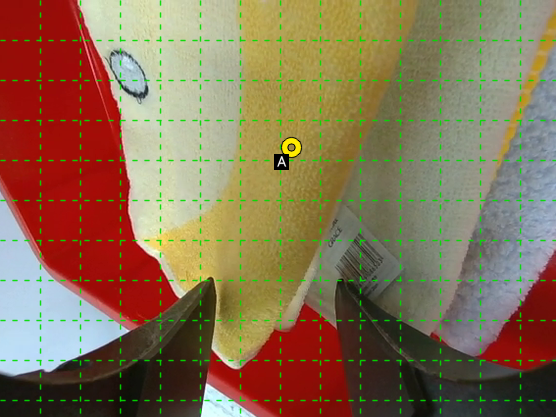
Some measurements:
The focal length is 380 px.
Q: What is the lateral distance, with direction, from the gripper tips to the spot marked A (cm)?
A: 0.5 cm to the right
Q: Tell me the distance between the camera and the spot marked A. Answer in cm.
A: 10.3 cm
